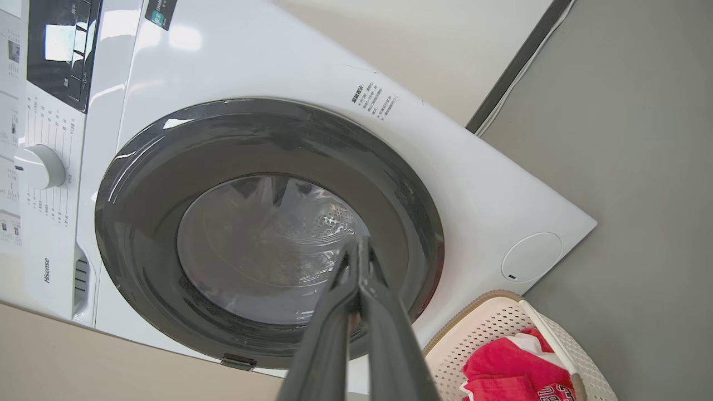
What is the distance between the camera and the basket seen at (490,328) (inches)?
19.1
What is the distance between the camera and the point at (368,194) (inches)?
14.0
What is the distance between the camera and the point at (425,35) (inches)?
30.9
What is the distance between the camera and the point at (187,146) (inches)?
12.0
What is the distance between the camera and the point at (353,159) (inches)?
12.8
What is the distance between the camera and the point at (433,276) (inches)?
16.8
